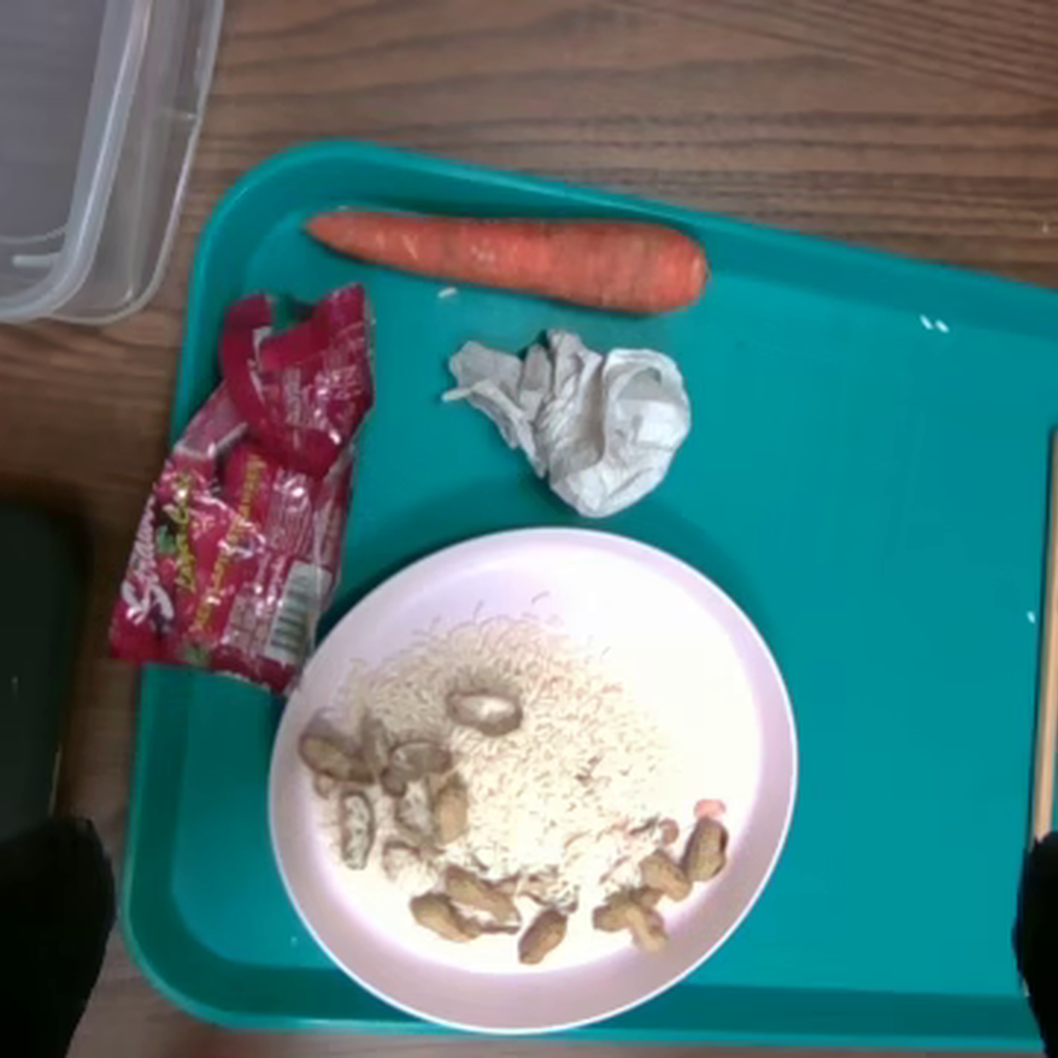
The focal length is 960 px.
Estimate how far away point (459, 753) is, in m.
0.334
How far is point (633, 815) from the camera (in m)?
0.350
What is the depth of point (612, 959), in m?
0.363
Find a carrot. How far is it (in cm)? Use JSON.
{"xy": [618, 265], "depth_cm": 30.6}
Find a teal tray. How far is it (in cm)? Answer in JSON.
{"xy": [847, 501], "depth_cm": 36.1}
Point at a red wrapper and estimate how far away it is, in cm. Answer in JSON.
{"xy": [233, 568], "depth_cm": 30.1}
